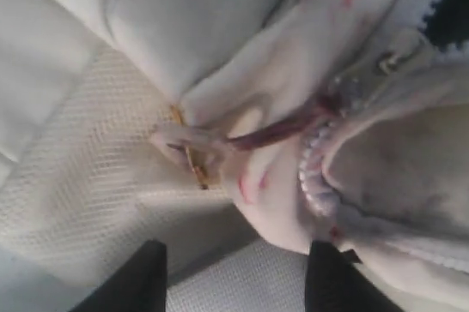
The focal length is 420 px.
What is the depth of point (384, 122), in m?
0.114
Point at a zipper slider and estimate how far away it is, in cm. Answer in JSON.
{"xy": [360, 84], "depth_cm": 9.8}
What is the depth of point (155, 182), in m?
0.134
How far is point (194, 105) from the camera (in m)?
0.105
